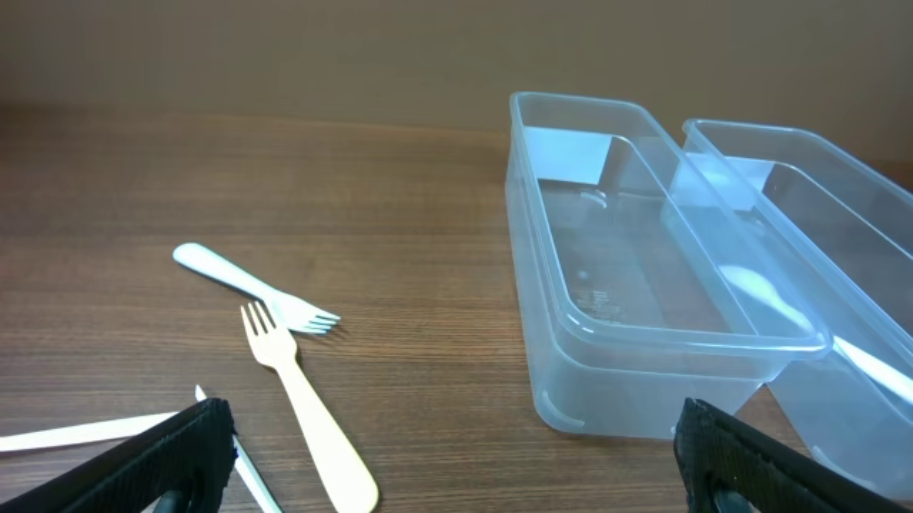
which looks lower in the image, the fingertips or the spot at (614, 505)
the spot at (614, 505)
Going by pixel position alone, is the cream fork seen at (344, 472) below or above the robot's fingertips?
below
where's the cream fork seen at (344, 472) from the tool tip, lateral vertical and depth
2.3 inches left, 5.3 inches down and 3.7 inches forward
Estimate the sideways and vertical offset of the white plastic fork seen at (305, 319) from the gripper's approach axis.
4.1 inches left and 4.2 inches down
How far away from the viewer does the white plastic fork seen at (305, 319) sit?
about 12.6 inches
